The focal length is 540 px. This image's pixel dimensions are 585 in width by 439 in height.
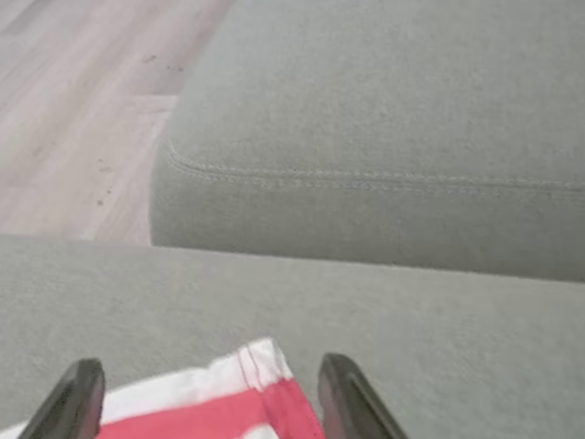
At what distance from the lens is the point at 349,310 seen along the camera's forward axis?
0.255 meters

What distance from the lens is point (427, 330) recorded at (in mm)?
242

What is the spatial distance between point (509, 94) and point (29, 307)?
0.326 meters

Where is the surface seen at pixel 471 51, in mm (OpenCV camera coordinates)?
(119, -111, 421)

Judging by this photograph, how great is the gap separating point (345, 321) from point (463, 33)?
0.888 ft

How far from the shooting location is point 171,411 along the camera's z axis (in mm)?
199

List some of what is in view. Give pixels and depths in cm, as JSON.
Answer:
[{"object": "wooden floor", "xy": [25, 79], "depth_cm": 134.0}]

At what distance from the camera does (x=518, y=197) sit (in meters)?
0.365

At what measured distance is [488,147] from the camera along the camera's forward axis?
1.230 ft

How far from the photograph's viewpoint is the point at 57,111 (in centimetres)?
120.5

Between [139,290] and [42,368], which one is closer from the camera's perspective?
[42,368]

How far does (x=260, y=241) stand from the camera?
418 mm

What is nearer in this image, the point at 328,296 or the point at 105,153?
the point at 328,296

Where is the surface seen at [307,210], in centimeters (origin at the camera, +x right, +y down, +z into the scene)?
(1.0, -0.6, 40.3)

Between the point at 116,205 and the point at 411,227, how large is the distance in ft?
2.221

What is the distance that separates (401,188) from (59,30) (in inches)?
55.73

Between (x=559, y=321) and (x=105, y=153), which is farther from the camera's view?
(x=105, y=153)

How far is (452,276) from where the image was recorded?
273 millimetres
